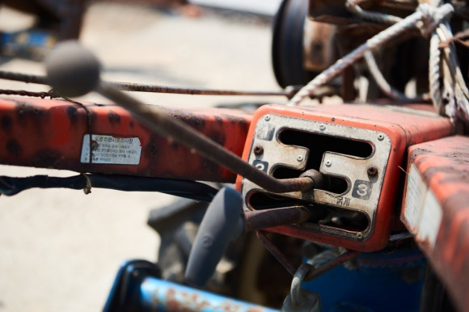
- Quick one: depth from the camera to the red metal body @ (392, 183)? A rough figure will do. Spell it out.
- One thousand thirteen millimetres
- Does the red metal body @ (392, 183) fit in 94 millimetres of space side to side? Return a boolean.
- False
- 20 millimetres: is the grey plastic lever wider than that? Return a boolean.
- True
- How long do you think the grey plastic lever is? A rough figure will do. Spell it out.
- Eighty-eight millimetres
